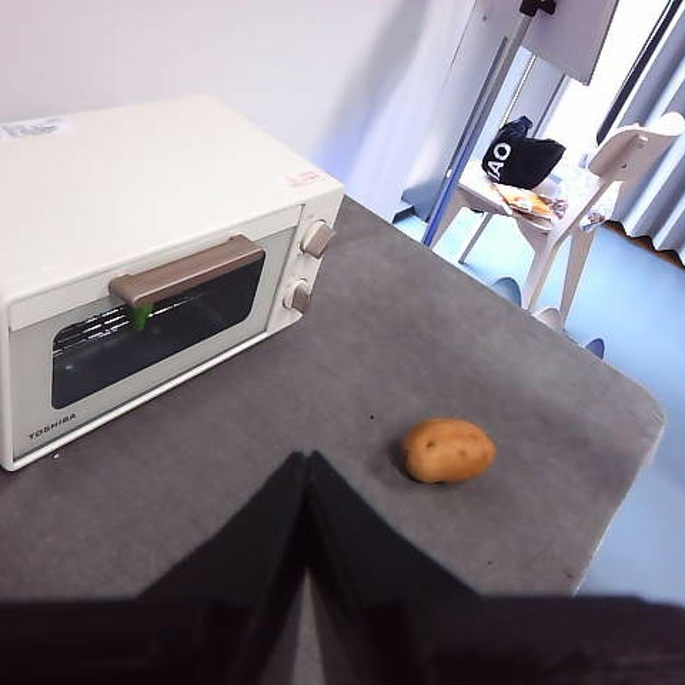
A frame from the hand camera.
Aligning the TCP with the tan handle requires a shift to the left.
The forward offset of the tan handle from the gripper's fingertips along the tool axis is 33.8 cm.
